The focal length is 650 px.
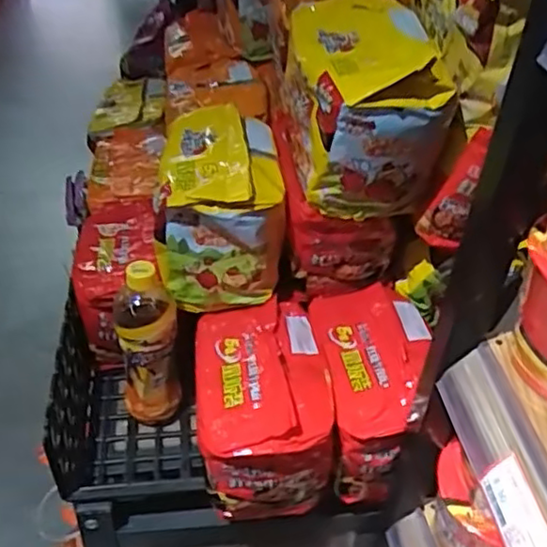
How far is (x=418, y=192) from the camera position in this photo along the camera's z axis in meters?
0.68

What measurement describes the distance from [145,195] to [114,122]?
0.31 meters

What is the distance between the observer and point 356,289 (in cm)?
76.5

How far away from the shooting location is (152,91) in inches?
44.35

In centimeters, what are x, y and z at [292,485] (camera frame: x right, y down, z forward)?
(2.0, 21.8, 66.7)

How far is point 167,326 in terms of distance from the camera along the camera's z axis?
0.69 metres

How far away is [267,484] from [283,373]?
112 mm

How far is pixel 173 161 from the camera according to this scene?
74.3 centimetres

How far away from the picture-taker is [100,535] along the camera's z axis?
0.72 m

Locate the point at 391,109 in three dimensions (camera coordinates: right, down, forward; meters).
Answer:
(0.104, -0.145, 0.582)

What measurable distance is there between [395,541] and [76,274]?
18.69 inches

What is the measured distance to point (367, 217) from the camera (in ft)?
2.25

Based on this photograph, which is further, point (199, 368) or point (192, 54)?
point (192, 54)

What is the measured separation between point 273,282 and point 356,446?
202mm

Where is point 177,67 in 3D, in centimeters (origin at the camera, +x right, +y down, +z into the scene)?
(-14.5, -31.1, 98.6)

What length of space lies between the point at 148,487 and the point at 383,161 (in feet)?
1.41

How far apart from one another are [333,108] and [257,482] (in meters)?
0.37

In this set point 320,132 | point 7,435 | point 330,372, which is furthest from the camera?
point 7,435

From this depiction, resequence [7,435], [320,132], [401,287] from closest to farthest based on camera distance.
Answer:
[320,132] < [401,287] < [7,435]

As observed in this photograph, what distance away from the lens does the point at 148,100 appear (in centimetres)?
110.8

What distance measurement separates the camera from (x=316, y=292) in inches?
30.23

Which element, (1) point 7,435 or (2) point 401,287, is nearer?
(2) point 401,287

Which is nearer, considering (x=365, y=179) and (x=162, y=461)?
(x=365, y=179)
